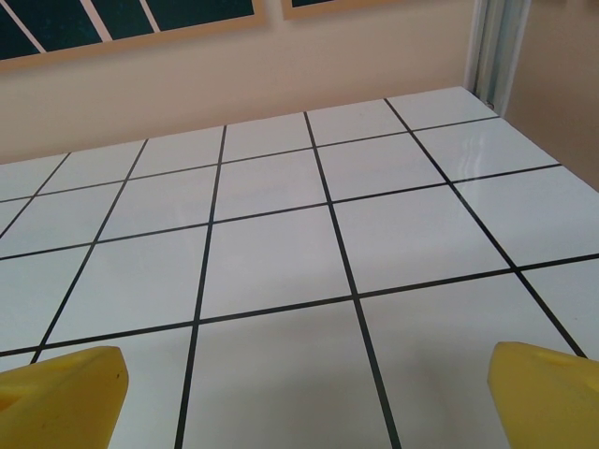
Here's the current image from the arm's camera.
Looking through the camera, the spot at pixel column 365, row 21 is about 42.0 cm away.
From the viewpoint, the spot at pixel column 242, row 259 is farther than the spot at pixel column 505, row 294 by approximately 5.4 cm.
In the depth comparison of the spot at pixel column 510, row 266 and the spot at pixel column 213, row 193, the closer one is the spot at pixel column 510, row 266.
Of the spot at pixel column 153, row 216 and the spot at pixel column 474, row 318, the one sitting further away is the spot at pixel column 153, row 216.
